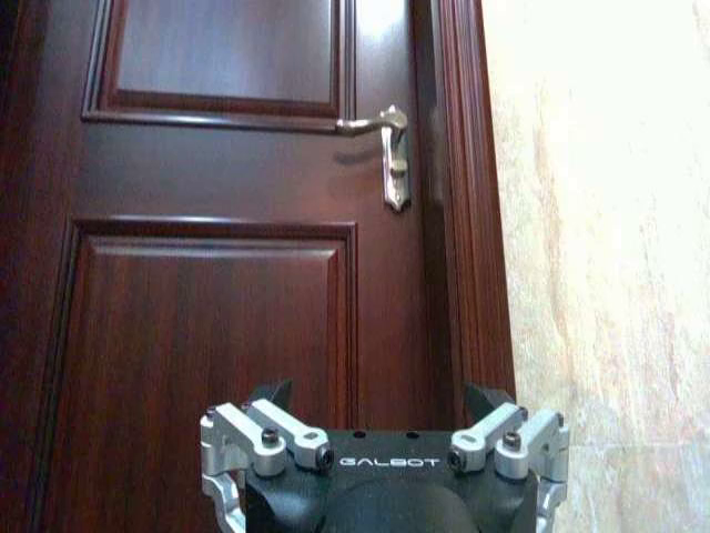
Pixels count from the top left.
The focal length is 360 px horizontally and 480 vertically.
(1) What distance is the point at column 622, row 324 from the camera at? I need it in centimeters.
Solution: 49cm.
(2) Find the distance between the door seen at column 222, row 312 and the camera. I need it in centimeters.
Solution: 53cm.
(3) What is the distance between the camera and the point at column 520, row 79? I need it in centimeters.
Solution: 56cm.
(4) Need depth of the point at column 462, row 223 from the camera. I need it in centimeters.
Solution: 49cm.
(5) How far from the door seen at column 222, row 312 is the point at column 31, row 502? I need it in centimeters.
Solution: 29cm.
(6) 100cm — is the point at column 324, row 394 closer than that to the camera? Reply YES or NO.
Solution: YES.
